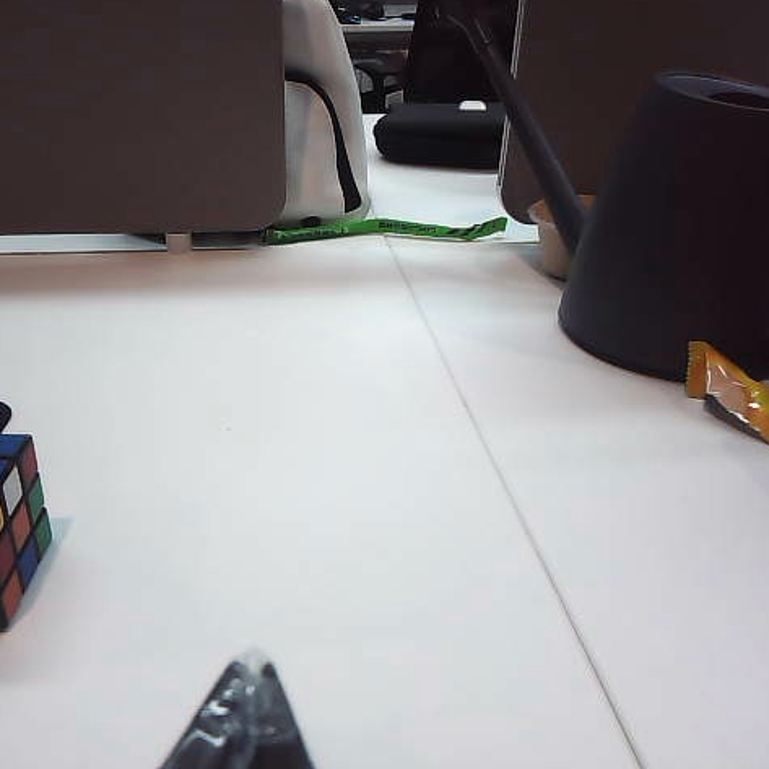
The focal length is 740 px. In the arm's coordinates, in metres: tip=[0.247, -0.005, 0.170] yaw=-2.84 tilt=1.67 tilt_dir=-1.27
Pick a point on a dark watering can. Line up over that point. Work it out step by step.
Dark watering can: at (693, 217)
Going straight down, the gripper lands: below the picture
Error right in the picture: about 0.225 m
Error up in the picture: about 0.380 m
Picture right, in the arm's axes = (cos(yaw), sin(yaw)) = (cos(-2.84), sin(-2.84)) = (-0.955, -0.297)
Picture up, in the arm's axes = (-sin(yaw), cos(yaw)) = (0.297, -0.955)
Move = error right * picture right + error up * picture up = 0.225 * (-0.955, -0.297) + 0.380 * (0.297, -0.955) = (-0.102, -0.430) m
Target = tip + move = (0.247, -0.005) + (-0.102, -0.430) = (0.145, -0.435) m
Distance to move = sqrt((-0.102)^2 + (-0.430)^2) = 0.442 m
Lined up before moving (within 0.02 m)? 0.442 >= 0.02, so no
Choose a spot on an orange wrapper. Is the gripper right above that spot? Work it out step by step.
Orange wrapper: at (753, 400)
Going straight down, the gripper lands: below the picture
Error right in the picture: about 0.255 m
Error up in the picture: about 0.324 m
Picture right, in the arm's axes = (cos(yaw), sin(yaw)) = (cos(-2.84), sin(-2.84)) = (-0.955, -0.297)
Picture up, in the arm's axes = (-sin(yaw), cos(yaw)) = (0.297, -0.955)
Move = error right * picture right + error up * picture up = 0.255 * (-0.955, -0.297) + 0.324 * (0.297, -0.955) = (-0.147, -0.385) m
Target = tip + move = (0.247, -0.005) + (-0.147, -0.385) = (0.100, -0.390) m
Distance to move = sqrt((-0.147)^2 + (-0.385)^2) = 0.412 m
Lined up (within 0.02 m)? 0.412 >= 0.02, so no
